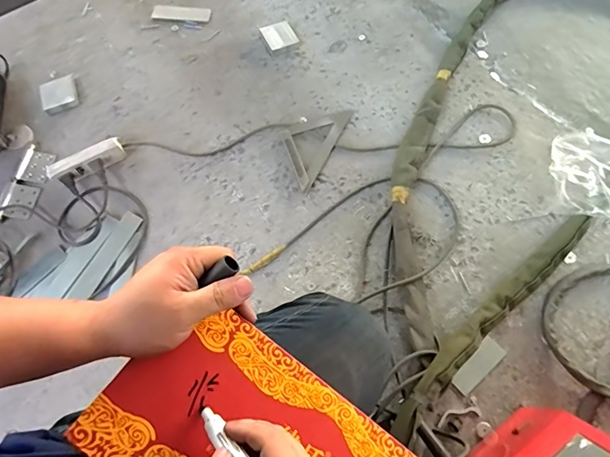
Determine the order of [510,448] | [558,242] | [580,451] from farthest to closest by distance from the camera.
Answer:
1. [558,242]
2. [510,448]
3. [580,451]

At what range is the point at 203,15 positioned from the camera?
118.6cm

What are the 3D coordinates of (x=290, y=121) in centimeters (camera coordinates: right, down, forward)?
(-3.7, -26.3, 101.6)

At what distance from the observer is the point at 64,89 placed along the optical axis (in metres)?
1.058

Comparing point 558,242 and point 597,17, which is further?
point 597,17

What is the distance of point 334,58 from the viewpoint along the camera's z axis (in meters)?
1.104

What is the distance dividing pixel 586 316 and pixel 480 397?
0.275m

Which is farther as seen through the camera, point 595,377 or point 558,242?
point 558,242

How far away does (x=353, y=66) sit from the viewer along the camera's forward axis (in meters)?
1.089

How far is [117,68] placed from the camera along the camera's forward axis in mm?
1097

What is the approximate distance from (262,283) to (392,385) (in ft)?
1.048

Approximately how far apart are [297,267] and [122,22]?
2.907 feet

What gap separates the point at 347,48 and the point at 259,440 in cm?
106.0

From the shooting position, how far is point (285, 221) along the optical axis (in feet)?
3.014

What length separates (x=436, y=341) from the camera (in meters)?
0.785

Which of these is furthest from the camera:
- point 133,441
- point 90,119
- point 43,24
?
point 43,24

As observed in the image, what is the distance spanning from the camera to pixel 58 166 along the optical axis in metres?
0.915

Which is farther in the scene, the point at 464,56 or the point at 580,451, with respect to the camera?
the point at 464,56

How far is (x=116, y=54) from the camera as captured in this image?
3.678ft

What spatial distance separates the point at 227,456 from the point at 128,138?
88.5 cm

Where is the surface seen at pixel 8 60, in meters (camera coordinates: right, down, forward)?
(-0.795, -0.450, 1.111)

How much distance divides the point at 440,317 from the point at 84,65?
1.092m

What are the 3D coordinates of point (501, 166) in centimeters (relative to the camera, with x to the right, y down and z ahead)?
(45.5, -14.4, 95.7)
